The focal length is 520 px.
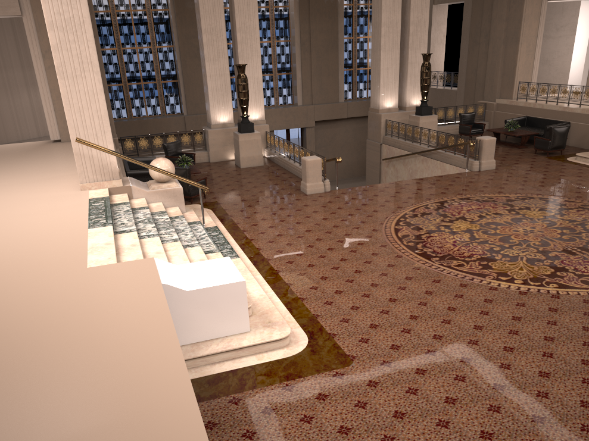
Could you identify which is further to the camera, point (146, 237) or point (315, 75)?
point (315, 75)

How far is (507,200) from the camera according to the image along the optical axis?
11.4 metres

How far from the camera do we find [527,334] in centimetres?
607

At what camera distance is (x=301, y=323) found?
657cm

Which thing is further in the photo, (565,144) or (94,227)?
(565,144)

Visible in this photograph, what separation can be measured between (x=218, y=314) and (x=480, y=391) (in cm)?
294

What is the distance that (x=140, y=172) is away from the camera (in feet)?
41.3

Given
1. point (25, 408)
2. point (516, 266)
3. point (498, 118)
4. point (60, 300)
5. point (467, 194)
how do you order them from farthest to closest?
point (498, 118) → point (467, 194) → point (516, 266) → point (60, 300) → point (25, 408)

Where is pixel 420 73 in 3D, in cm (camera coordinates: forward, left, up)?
(1854, -427, 494)

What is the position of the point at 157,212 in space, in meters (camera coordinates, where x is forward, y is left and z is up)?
(9.57, 2.48, 0.14)

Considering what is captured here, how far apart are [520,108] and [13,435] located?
738 inches

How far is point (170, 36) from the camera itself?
2249 cm

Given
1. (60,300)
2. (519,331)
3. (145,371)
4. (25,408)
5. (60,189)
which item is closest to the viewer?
(25,408)

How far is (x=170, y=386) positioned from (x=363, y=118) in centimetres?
2342

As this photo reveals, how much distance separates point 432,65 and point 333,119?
4.94 metres

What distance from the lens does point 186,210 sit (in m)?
10.6

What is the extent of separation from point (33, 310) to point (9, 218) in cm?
374

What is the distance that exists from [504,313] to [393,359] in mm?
1831

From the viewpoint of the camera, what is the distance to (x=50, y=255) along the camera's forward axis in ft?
21.5

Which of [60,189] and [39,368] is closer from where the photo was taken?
[39,368]

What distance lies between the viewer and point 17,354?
4.30 metres

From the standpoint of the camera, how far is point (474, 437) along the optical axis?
14.6ft

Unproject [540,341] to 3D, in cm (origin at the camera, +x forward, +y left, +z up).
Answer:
(592, -283, -139)
